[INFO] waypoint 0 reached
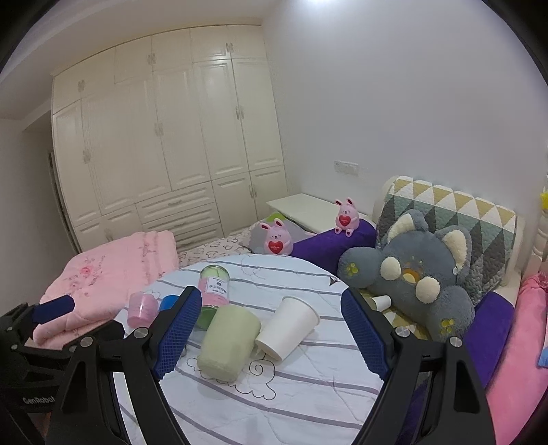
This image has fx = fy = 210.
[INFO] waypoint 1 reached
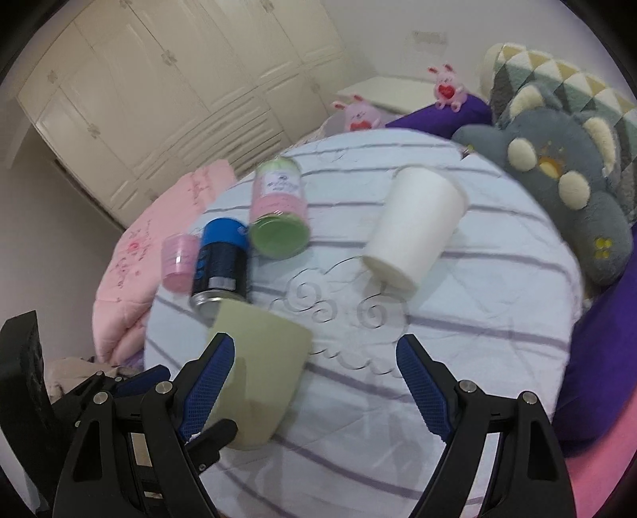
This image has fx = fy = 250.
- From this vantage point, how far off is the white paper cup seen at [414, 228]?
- It's 0.162 m away.
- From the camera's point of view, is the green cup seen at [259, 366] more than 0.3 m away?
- no
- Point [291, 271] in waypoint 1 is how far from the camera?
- Close to 0.261 m.
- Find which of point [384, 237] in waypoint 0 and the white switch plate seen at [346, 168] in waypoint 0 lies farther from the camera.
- The white switch plate seen at [346, 168] in waypoint 0 is the farther one.
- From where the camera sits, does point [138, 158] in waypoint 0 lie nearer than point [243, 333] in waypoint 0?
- no
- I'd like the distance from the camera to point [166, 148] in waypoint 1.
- It's about 1.458 m away.
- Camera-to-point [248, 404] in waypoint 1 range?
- 0.141 m or so.
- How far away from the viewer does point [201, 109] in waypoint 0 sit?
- The camera is 1.675 m from point [201, 109] in waypoint 0.
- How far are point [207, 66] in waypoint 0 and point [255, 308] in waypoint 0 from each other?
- Somewhere around 2.195 m.
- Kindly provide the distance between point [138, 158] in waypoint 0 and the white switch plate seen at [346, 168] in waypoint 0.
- About 1.782 m.
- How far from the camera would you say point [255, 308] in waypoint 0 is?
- It's about 0.399 m away.
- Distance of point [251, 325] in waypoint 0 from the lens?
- Point [251, 325] in waypoint 0 sits about 0.296 m away.
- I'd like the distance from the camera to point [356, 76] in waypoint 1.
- It's roughly 1.545 m from the lens.
